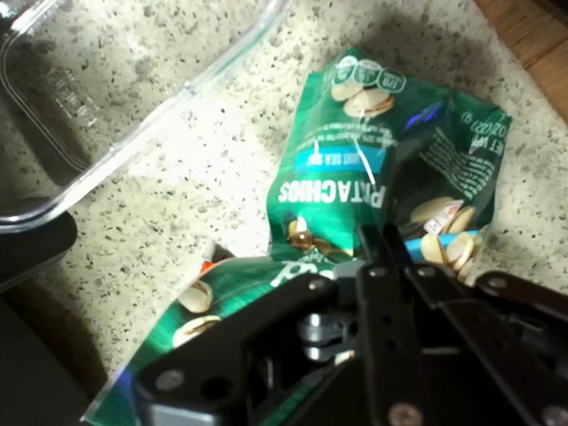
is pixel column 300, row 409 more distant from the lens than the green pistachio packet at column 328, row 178 no
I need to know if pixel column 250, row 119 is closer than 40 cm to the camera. yes
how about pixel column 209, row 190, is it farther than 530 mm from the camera no
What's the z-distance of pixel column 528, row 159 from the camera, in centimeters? around 24.3 cm
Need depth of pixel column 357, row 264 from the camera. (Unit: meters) around 0.145 m
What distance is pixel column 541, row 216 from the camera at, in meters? around 0.247 m
